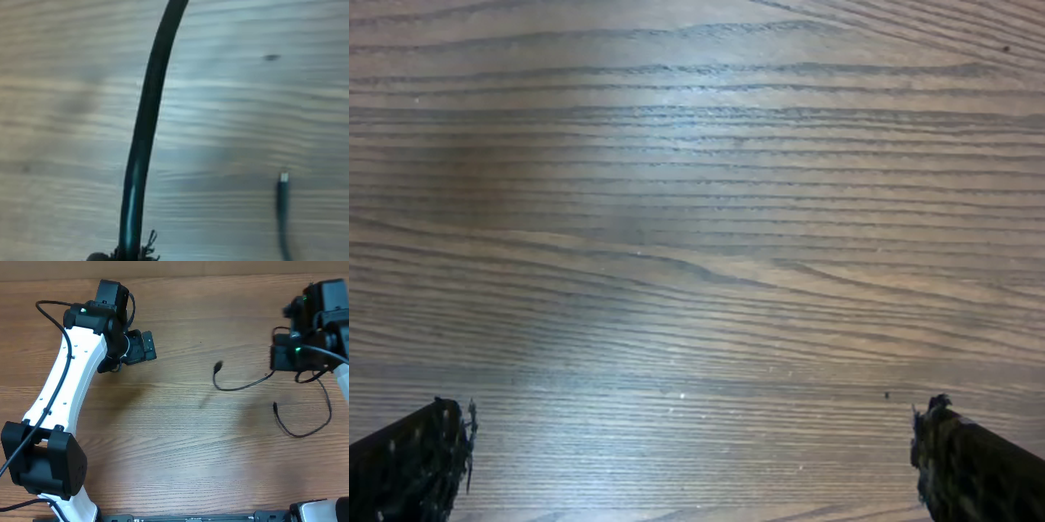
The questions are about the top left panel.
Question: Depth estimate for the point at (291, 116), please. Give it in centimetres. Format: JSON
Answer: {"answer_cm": 32.4}

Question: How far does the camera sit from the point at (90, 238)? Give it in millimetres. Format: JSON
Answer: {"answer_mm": 351}

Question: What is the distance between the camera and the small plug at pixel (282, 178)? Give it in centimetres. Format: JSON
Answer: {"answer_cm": 32.9}

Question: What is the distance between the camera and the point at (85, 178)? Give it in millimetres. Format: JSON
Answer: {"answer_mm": 346}

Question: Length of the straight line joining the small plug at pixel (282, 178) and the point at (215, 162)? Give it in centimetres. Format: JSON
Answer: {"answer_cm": 5.2}

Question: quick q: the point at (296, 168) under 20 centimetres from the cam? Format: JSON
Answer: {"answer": false}

